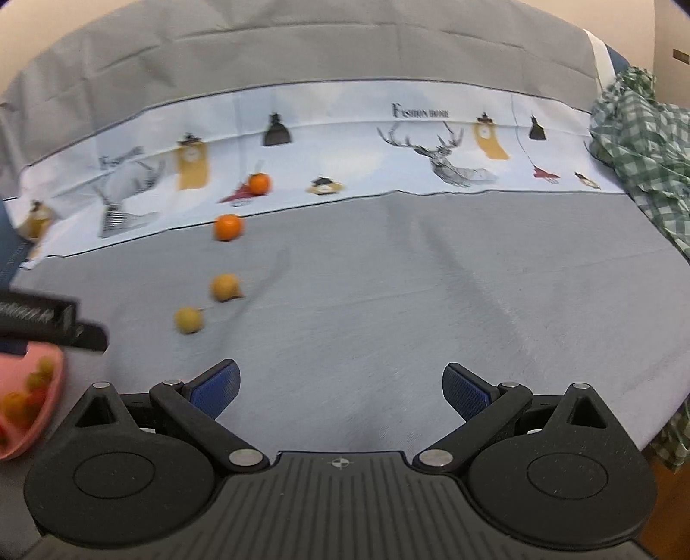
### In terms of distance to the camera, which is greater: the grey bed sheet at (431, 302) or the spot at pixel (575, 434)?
the grey bed sheet at (431, 302)

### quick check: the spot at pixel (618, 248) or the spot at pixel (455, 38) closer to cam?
the spot at pixel (618, 248)

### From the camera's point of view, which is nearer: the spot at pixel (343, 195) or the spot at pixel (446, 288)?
the spot at pixel (446, 288)

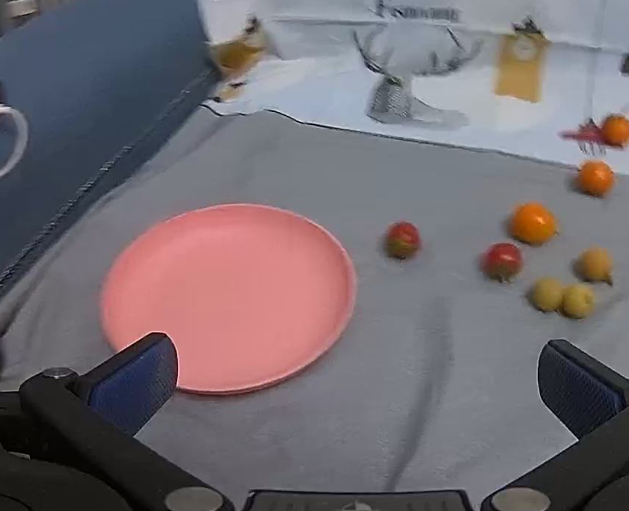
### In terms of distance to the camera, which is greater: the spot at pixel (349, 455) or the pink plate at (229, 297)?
the pink plate at (229, 297)

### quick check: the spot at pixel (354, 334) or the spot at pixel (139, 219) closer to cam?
the spot at pixel (354, 334)

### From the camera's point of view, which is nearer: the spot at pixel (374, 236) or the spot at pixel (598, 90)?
the spot at pixel (374, 236)

